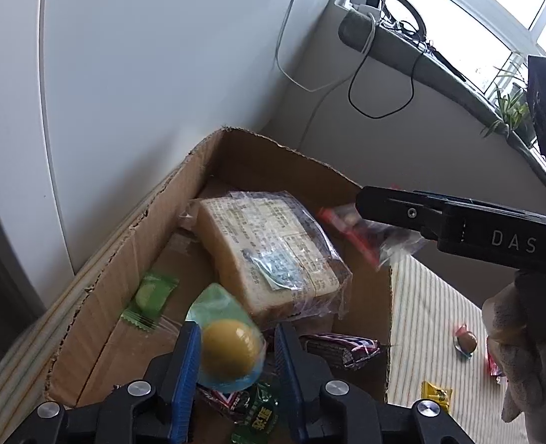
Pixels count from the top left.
Q1. Could you estimate how far the wrapped bread slab seen at (269,249) is from the camera?
A1. 20 cm

Q2. From this vantage point, how far off is point (51,143)?
A2. 11 cm

Q3. Which of these two is further from the camera: point (50,252), point (241,124)?
A3. point (241,124)

Q4. Which would the camera see as farther away: point (329,287) or point (413,70)?
A4. point (413,70)

Q5. In terms of distance to the camera, which is greater: point (356,87) or point (105,395)?
A5. point (356,87)

